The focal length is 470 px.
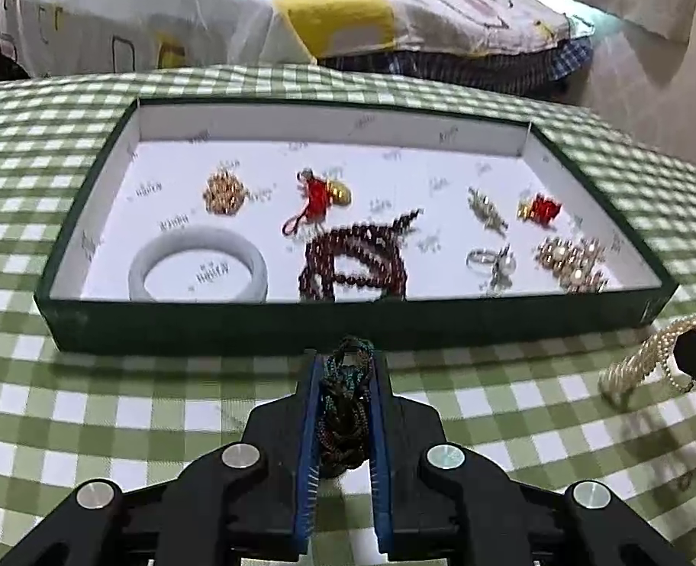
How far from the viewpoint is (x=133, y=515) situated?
0.229 feet

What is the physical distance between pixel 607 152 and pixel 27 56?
1609 mm

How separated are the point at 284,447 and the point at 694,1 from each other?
1.86 meters

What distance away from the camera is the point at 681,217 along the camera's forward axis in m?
0.38

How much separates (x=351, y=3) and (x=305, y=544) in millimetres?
656

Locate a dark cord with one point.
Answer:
(343,407)

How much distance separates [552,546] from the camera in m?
0.07

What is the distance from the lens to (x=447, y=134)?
0.37 metres

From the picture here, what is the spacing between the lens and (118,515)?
0.215 ft

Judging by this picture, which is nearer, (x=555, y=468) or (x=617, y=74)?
(x=555, y=468)

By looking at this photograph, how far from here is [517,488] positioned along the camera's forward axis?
7.2 cm

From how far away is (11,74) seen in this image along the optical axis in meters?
1.58

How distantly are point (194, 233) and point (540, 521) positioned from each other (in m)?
0.22

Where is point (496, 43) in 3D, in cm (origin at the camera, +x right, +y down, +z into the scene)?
(33.7, -53.2, 92.4)

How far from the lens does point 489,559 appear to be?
0.06 m

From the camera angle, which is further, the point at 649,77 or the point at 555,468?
the point at 649,77

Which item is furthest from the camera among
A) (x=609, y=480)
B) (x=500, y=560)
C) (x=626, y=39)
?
(x=626, y=39)

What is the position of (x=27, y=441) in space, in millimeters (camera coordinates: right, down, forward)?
(-127, 66, 149)
